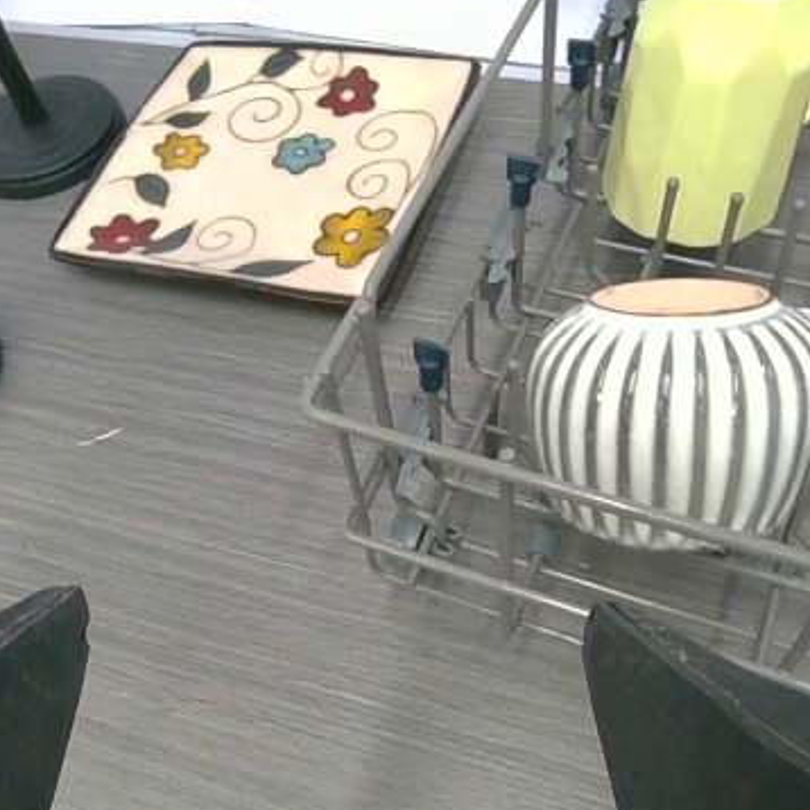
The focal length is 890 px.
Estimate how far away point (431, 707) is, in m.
0.369
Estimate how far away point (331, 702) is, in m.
0.376
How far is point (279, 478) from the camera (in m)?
0.437
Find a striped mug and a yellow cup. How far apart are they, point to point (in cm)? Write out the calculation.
Striped mug: pixel (684, 406), depth ≈ 26.7 cm
Yellow cup: pixel (718, 89), depth ≈ 35.4 cm
Offset in the image plane ≈ 14.7 cm
Depth offset = 35.4 − 26.7 = 8.7 cm
Distance = √(offset in the image plane² + depth offset²) = √(14.7² + 8.7²) = 17.1 cm
